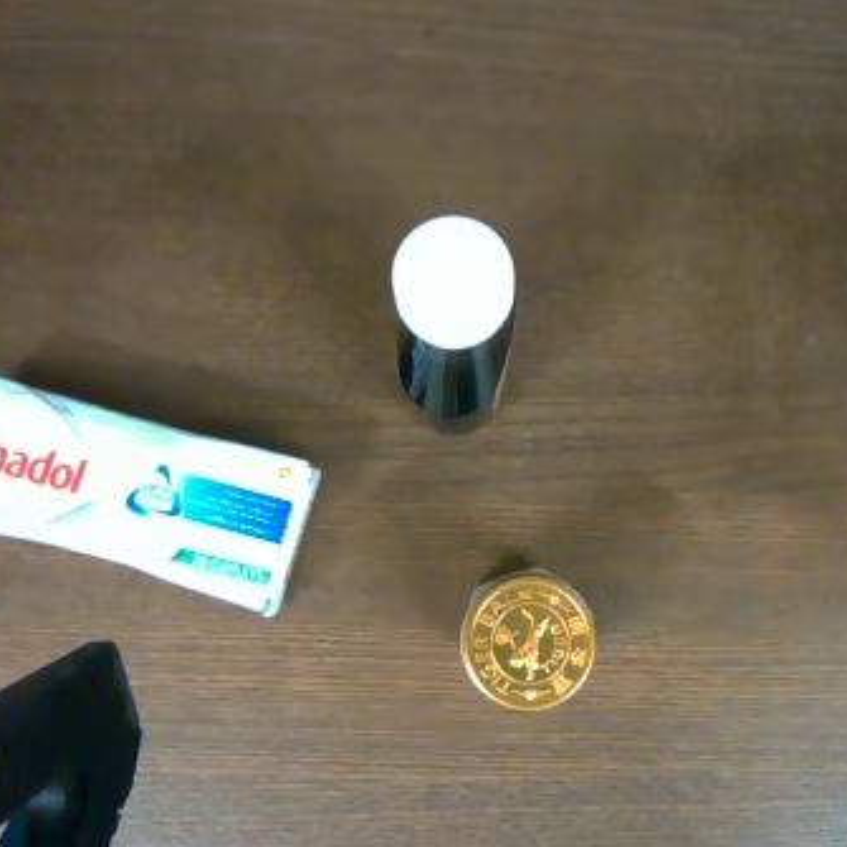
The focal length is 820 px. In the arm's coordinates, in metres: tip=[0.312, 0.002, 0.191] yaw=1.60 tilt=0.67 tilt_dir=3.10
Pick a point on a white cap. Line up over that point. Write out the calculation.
White cap: pixel (453, 317)
Going straight down, the gripper lands at: (504, 617)
Gap right in the image ≈ -0.015 m
Gap up in the image ≈ 0.074 m
Image right, in the arm's axes = (cos(yaw), sin(yaw)) = (cos(1.60), sin(1.60)) = (-0.029, 1.000)
Image up, in the arm's axes = (-sin(yaw), cos(yaw)) = (-1.000, -0.029)
Move = gap right × image right + gap up × image up = -0.015 × (-0.029, 1.000) + 0.074 × (-1.000, -0.029) = (-0.074, -0.017) m
New position = tip + move = (0.312, 0.002) + (-0.074, -0.017) = (0.238, -0.015) m
Length of the move = √((-0.074)² + (-0.017)²) = 0.076 m
Already lined up (within 0.02 m)? 0.076 ≥ 0.02, so no
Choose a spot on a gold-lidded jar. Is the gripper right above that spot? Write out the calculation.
Gold-lidded jar: pixel (529, 640)
Going straight down, the gripper lands at: (504, 617)
Gap right in the image ≈ 0.008 m
Gap up in the image ≈ -0.006 m
Image right, in the arm's axes = (cos(yaw), sin(yaw)) = (cos(1.60), sin(1.60)) = (-0.029, 1.000)
Image up, in the arm's axes = (-sin(yaw), cos(yaw)) = (-1.000, -0.029)
Move = gap right × image right + gap up × image up = 0.008 × (-0.029, 1.000) + (-0.006) × (-1.000, -0.029) = (0.006, 0.008) m
New position = tip + move = (0.312, 0.002) + (0.006, 0.008) = (0.318, 0.010) m
Length of the move = √(0.006² + 0.008²) = 0.010 m
Lined up (within 0.02 m)? 0.010 < 0.02, so yes
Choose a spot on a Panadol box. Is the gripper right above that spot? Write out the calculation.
Panadol box: pixel (109, 486)
Going straight down, the gripper lands at: (504, 617)
Gap right in the image ≈ -0.126 m
Gap up in the image ≈ 0.039 m
Image right, in the arm's axes = (cos(yaw), sin(yaw)) = (cos(1.60), sin(1.60)) = (-0.029, 1.000)
Image up, in the arm's axes = (-sin(yaw), cos(yaw)) = (-1.000, -0.029)
Move = gap right × image right + gap up × image up = -0.126 × (-0.029, 1.000) + 0.039 × (-1.000, -0.029) = (-0.035, -0.127) m
New position = tip + move = (0.312, 0.002) + (-0.035, -0.127) = (0.277, -0.125) m
Length of the move = √((-0.035)² + (-0.127)²) = 0.132 m
Lined up (within 0.02 m)? 0.132 ≥ 0.02, so no
